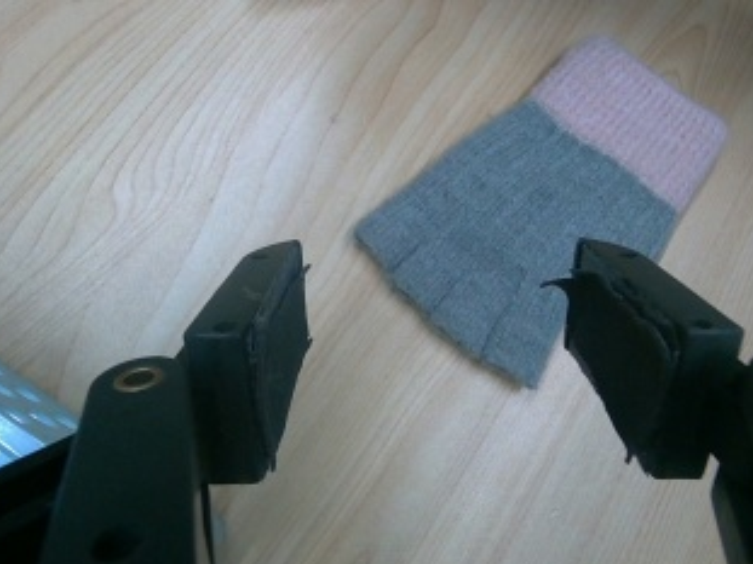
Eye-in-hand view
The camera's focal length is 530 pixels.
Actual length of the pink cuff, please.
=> 8.8 centimetres
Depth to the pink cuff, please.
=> 25.2 centimetres
